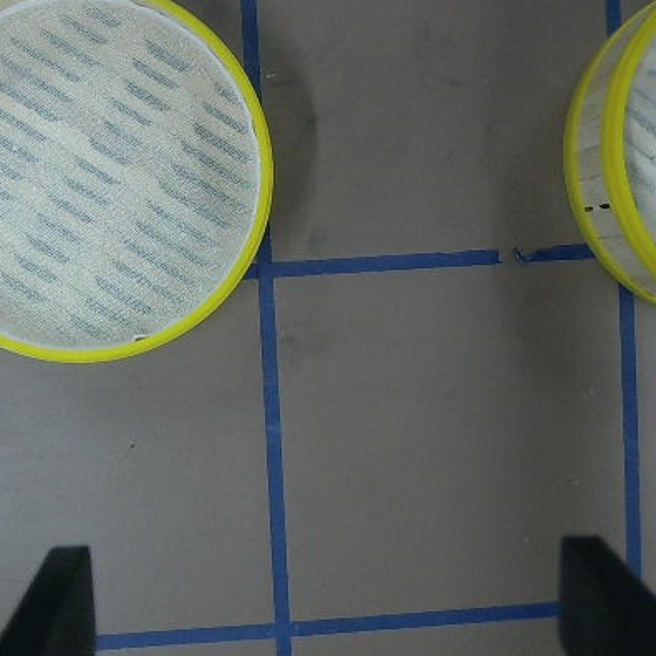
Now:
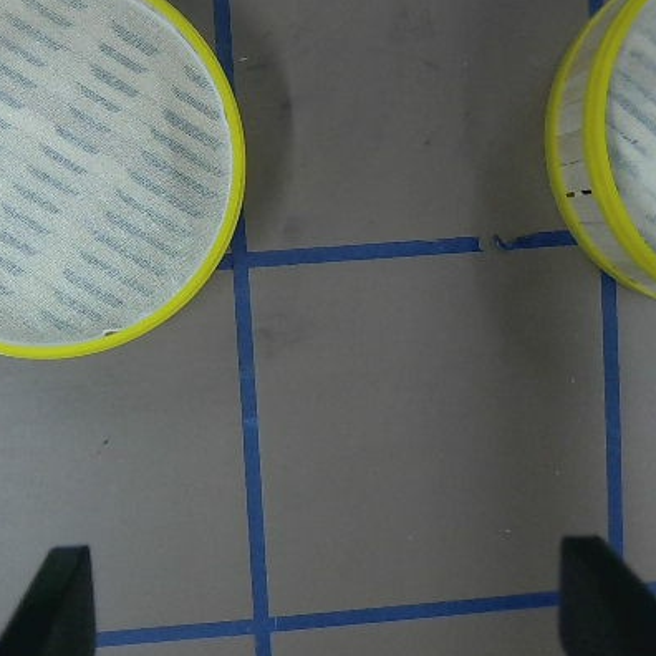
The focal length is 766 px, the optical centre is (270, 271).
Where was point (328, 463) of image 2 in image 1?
[350, 469]
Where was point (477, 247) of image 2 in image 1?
[497, 260]
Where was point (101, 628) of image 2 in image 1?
[121, 629]
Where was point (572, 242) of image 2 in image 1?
[590, 256]
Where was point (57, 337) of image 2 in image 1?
[88, 342]
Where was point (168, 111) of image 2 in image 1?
[197, 125]
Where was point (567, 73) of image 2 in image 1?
[585, 91]
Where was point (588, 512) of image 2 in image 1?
[606, 523]
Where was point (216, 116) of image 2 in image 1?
[244, 130]
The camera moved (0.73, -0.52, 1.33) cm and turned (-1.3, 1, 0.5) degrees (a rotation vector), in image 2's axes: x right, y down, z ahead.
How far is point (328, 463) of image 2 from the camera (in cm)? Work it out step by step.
Match in image 1: (350, 469)
Lens distortion: small
Corrected for the turn = (350, 469) rotated by (1.3, -1, -0.5) degrees = (338, 450)
Shift in y = 450 − 463 = -13 px
Pixels from centre = 450 − 271 = 179 px
Depth = (focal length × move down − pixels from centre × move ahead) / shift = (766 × (-0.52) − 179 × 1.33) / (-13) = (-398.32 − 238.07) / (-13) = -636.39 / (-13) = 49.0 cm
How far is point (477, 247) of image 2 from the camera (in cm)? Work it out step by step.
Match in image 1: (497, 260)
Lens distortion: small
Corrected for the turn = (497, 260) rotated by (1.3, -1, -0.5) degrees = (482, 241)
Shift in y = 241 − 247 = -6 px, too small to triangulate
Estimated depth ≈ 49.2 cm
